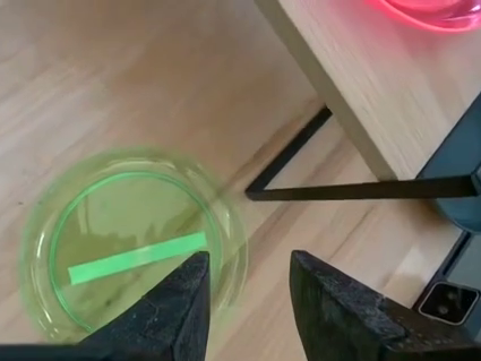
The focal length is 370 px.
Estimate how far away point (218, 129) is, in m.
0.290
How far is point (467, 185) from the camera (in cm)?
14.2
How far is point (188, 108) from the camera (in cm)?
28.0
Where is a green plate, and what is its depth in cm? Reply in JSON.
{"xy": [132, 211], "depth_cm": 26.2}
